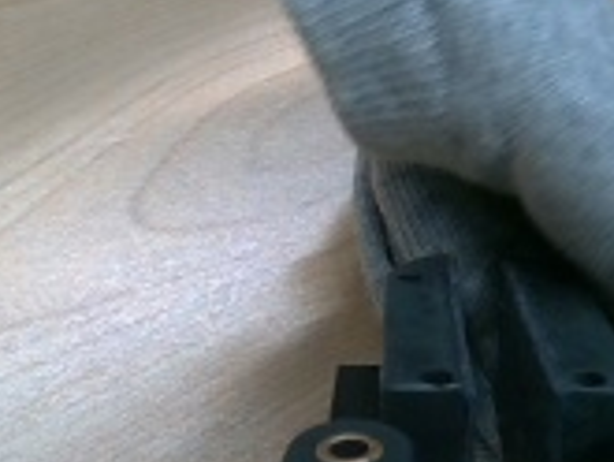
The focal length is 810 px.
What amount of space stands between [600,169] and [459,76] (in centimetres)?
1.6

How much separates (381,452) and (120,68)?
0.329ft

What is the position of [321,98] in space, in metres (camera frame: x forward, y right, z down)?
(0.144, 0.003, -0.023)

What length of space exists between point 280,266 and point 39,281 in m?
0.033

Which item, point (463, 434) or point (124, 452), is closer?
point (463, 434)

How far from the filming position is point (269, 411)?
0.109 metres

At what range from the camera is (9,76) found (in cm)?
13.3

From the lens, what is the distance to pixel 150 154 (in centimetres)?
13.0

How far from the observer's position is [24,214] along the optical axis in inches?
4.69

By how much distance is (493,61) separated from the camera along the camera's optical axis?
77mm

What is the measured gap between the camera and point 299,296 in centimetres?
12.0

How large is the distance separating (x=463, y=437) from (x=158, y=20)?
10.7cm

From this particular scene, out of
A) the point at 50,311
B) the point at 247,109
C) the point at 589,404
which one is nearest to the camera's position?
the point at 589,404

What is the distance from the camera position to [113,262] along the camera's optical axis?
0.117m

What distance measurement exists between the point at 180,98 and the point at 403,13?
0.066m

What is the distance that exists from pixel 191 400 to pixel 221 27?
0.235 feet

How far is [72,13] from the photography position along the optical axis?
14.3 centimetres

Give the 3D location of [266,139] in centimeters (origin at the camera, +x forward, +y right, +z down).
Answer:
(13.6, -0.6, -1.5)

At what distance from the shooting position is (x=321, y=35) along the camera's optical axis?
0.273ft

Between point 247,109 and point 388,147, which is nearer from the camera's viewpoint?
point 388,147

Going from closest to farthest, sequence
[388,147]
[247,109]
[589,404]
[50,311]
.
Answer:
1. [589,404]
2. [388,147]
3. [50,311]
4. [247,109]

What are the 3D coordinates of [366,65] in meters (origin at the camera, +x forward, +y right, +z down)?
(0.082, 0.006, -0.016)

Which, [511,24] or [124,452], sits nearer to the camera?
[511,24]
